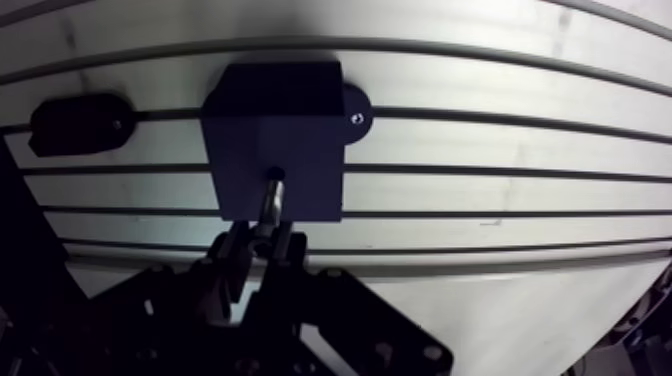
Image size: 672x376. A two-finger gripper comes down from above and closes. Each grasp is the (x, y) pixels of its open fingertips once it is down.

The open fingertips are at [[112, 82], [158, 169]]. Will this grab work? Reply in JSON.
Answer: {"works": false, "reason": "slips"}

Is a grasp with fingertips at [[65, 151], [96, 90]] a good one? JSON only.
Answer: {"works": false, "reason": "slips"}

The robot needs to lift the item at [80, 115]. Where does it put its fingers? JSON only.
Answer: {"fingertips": [[60, 81], [90, 162]]}

